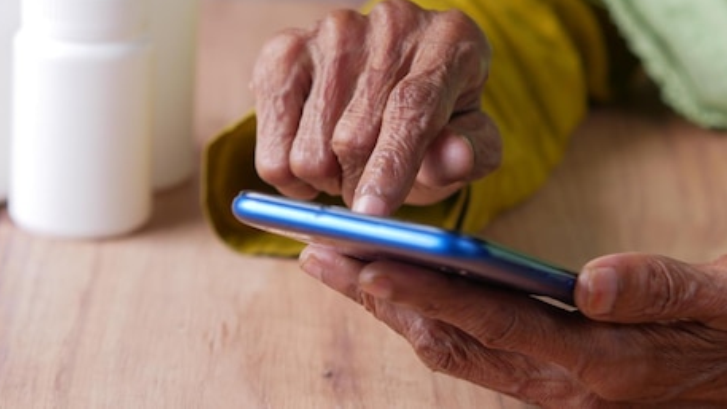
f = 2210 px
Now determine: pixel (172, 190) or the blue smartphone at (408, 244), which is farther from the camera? pixel (172, 190)
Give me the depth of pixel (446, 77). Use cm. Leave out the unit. 79
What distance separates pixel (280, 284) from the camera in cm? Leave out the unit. 85
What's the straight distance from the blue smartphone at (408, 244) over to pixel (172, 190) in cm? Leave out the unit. 29
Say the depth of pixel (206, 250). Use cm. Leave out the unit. 88
